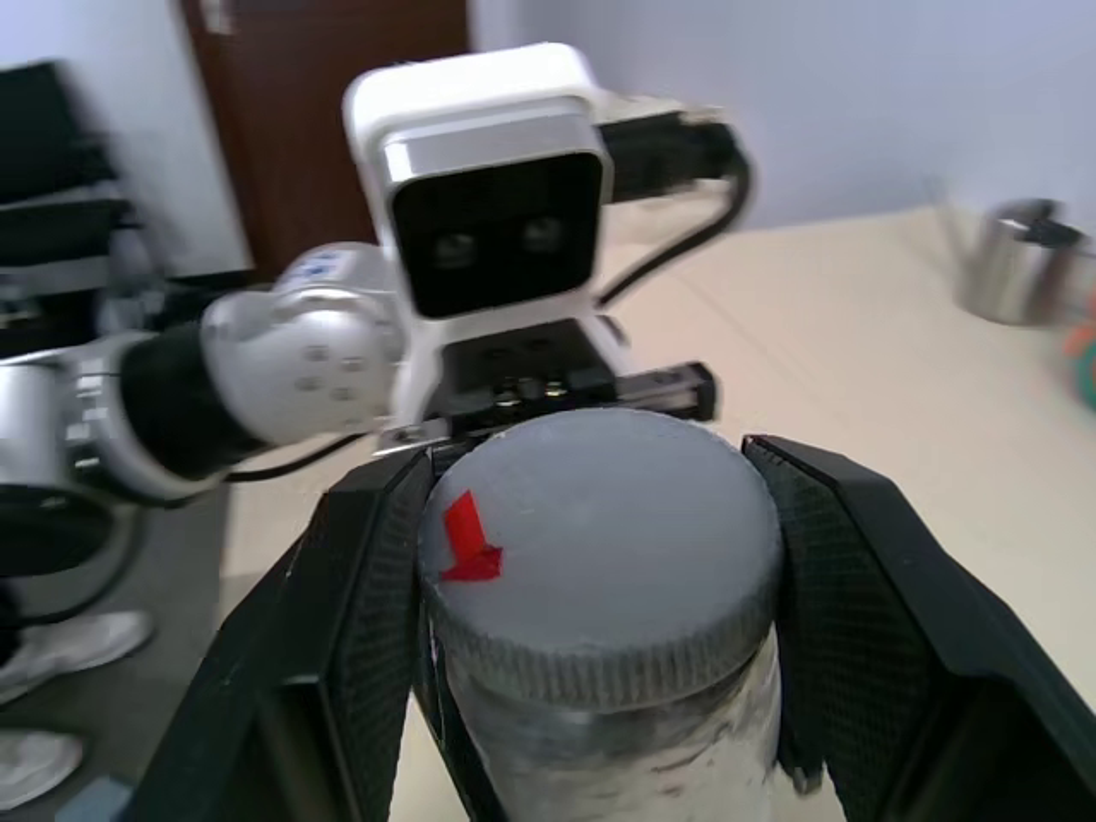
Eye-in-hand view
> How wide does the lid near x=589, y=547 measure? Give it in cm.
4.4 centimetres
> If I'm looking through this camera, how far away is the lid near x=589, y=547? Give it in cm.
8.3 centimetres
